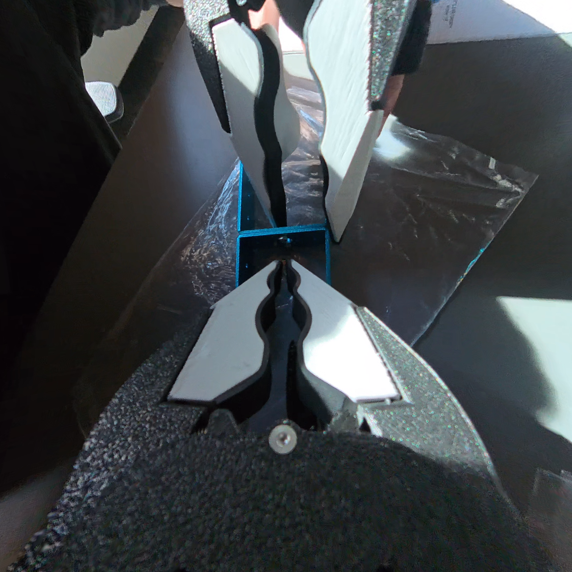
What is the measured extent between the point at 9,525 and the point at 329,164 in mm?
336

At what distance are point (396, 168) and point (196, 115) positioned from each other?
0.171 m

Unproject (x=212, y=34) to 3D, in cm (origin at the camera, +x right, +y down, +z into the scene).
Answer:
(-3.3, -11.5, 10.9)

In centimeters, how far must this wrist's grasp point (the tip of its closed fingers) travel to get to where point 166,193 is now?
12.5

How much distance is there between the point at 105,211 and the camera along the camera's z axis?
211 mm

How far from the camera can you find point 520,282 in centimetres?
13.3

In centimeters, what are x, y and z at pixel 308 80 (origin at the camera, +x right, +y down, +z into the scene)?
(1.8, -15.8, 18.5)

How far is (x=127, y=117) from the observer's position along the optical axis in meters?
1.234

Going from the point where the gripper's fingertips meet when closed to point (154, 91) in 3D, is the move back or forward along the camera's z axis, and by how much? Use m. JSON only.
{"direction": "forward", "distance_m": 0.069}

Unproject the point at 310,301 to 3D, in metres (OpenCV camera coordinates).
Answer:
(0.010, 0.007, 0.099)

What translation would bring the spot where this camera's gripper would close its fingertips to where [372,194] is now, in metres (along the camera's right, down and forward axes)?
(0.059, -0.046, 0.008)

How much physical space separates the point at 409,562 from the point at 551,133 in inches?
8.54

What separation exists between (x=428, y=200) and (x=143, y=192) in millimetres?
220

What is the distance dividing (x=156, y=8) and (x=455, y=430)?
2129 millimetres

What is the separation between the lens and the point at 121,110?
41.2 centimetres

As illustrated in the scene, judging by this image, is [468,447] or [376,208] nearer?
[468,447]

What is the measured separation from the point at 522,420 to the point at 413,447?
11.9 centimetres

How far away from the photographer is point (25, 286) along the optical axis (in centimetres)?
19.9

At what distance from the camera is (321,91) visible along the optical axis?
104mm

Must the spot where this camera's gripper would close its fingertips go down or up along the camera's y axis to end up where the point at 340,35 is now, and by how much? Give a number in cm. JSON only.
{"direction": "up", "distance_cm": 7.7}

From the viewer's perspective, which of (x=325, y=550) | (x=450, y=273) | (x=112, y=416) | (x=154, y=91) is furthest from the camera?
(x=154, y=91)

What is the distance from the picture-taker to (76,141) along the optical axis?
214 mm

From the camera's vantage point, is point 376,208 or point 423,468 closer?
point 423,468

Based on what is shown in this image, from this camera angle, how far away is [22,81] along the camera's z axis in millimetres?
176

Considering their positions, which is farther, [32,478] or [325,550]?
[32,478]

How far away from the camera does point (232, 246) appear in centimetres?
17.8

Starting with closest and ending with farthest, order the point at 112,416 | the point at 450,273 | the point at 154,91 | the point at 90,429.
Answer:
the point at 112,416, the point at 450,273, the point at 90,429, the point at 154,91
